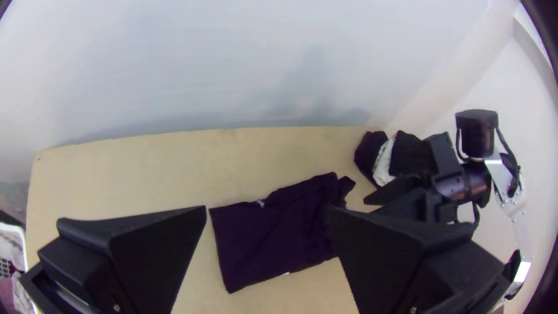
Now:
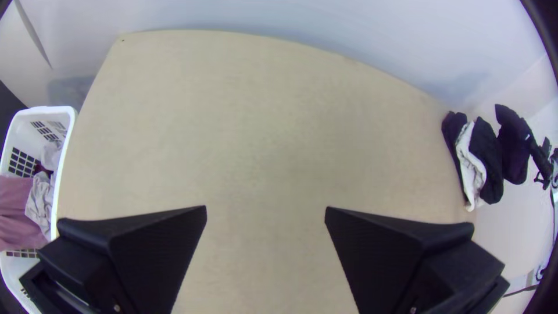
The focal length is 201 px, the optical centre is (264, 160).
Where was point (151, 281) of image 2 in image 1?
on the gripper
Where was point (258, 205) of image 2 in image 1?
hidden
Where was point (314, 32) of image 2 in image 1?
[185, 119]
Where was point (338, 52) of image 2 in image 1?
[216, 127]
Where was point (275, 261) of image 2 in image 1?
out of view
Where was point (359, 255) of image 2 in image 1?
on the gripper
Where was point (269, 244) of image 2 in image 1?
out of view
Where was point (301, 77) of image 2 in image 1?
[173, 177]
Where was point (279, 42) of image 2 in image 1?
[154, 141]
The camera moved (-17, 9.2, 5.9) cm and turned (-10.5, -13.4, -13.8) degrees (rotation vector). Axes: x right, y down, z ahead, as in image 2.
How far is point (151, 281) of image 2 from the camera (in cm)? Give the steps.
In image 1: it moves with the camera, so can't triangulate
Depth ≈ 5.4 cm
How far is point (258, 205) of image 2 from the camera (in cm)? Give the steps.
In image 1: hidden, so can't triangulate
Depth ≈ 28.9 cm
